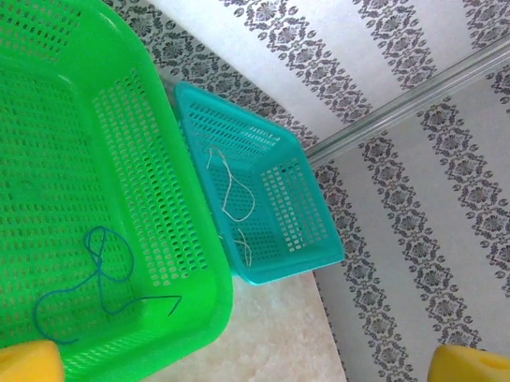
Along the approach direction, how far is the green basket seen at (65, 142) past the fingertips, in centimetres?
33 centimetres.
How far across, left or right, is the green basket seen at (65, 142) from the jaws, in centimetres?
About 19 centimetres left.
